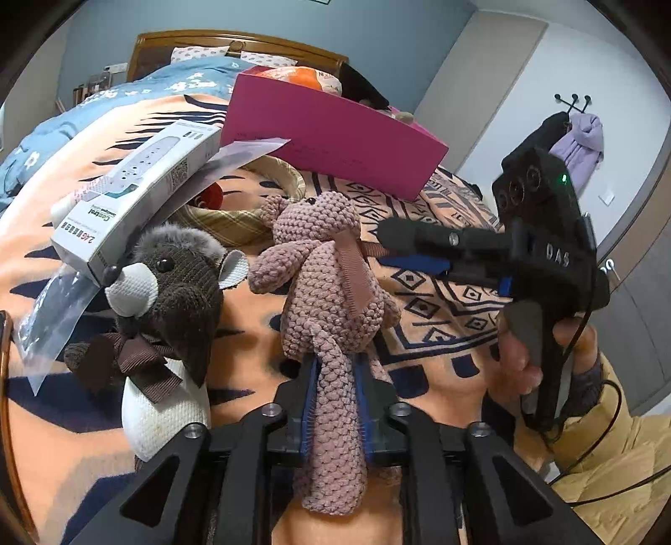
Is it pixel [358, 120] or pixel [524, 322] that's closer to the camera?
pixel [524, 322]
Is it pixel [500, 118] or pixel [507, 223] that's closer to the camera?
pixel [507, 223]
How far is pixel [261, 440] from where the picture was taken? (in centimeters) Leave out the unit.
6.3
